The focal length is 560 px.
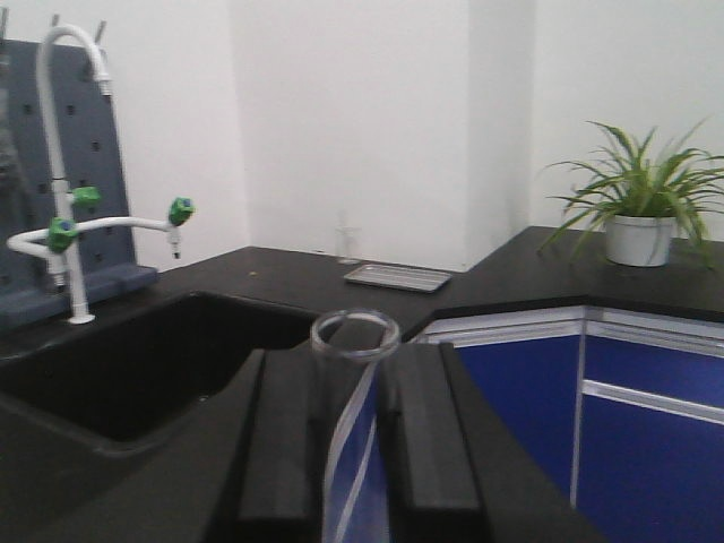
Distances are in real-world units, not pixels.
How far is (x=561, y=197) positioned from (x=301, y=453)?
195.5 cm

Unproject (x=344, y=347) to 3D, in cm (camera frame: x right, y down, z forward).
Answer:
(-0.1, 1.9, 10.5)

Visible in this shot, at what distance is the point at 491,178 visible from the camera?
4.975 ft

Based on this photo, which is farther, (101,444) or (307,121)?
(307,121)

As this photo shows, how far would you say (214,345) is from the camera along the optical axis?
126.2cm

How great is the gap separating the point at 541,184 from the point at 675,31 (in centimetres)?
58.4

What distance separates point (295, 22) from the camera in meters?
1.467

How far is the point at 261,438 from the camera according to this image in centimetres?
8.4

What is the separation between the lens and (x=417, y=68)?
1.330 meters

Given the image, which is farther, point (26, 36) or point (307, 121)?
point (307, 121)

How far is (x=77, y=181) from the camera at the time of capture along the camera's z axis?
3.926ft

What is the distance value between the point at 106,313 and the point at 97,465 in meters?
0.550

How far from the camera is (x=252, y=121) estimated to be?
5.297ft

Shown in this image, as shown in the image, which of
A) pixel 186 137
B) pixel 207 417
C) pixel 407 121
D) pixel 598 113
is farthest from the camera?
pixel 598 113

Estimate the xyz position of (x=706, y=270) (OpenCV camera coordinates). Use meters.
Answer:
(0.869, 0.054, 1.370)

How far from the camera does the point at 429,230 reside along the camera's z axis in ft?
4.613

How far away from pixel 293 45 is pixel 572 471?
1275 mm

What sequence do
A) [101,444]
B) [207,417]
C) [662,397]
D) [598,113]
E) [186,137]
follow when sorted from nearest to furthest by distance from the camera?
1. [207,417]
2. [101,444]
3. [662,397]
4. [186,137]
5. [598,113]

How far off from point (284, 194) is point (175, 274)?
38.9cm

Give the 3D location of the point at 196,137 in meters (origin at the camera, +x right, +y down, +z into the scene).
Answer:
(-0.409, -0.298, 1.500)

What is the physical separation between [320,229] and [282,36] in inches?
20.75

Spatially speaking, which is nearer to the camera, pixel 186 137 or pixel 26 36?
pixel 26 36

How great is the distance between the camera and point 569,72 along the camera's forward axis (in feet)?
5.936
